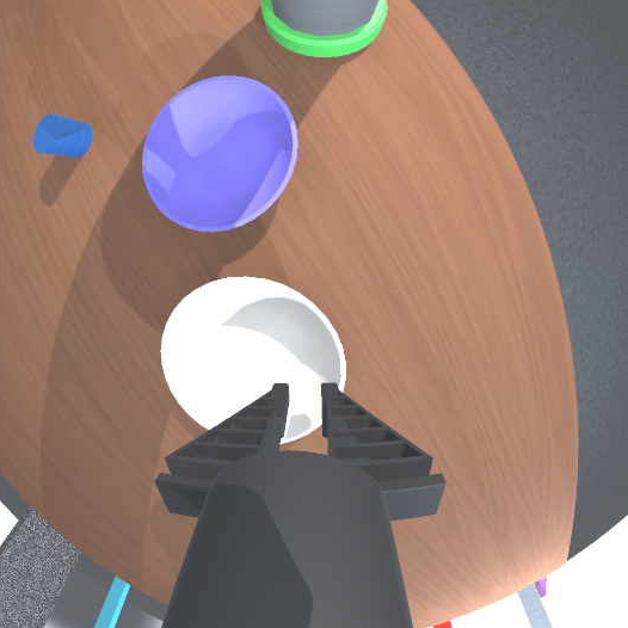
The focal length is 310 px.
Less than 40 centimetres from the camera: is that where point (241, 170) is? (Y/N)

Y

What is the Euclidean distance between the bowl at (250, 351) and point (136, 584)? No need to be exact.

74 centimetres

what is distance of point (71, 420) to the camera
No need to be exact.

27 centimetres

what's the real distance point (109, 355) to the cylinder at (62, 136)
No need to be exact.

19 centimetres

